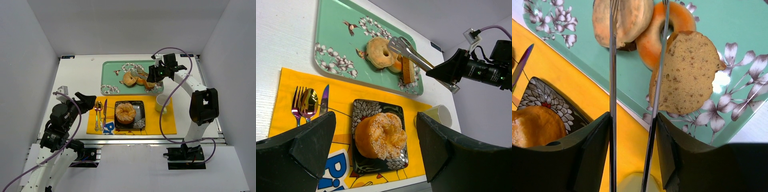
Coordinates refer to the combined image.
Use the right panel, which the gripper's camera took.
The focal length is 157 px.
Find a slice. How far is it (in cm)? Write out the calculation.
Pixel: (688, 72)
Edge pixels: (688, 113), (699, 32)
Apparent size = sqrt((699 - 688)**2 + (113 - 32)**2) = 82 px
Physical size ~ 10.6 cm
Distance from the camera = focal length * physical size / apparent size = 157 * 10.6 / 82 = 20.3 cm
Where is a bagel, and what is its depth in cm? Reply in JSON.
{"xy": [632, 20], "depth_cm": 19.6}
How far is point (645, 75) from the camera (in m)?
0.26
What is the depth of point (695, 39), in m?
0.18
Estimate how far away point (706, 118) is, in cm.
24.0
